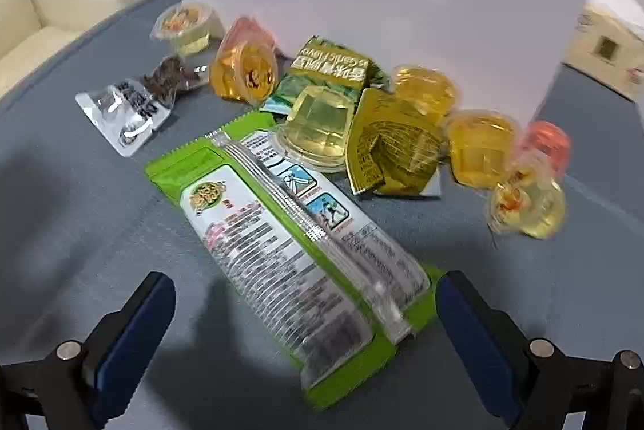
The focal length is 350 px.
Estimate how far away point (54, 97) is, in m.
0.235
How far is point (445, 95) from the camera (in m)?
0.189
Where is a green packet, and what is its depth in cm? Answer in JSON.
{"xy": [329, 283], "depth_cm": 13.3}
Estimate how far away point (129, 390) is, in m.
0.071
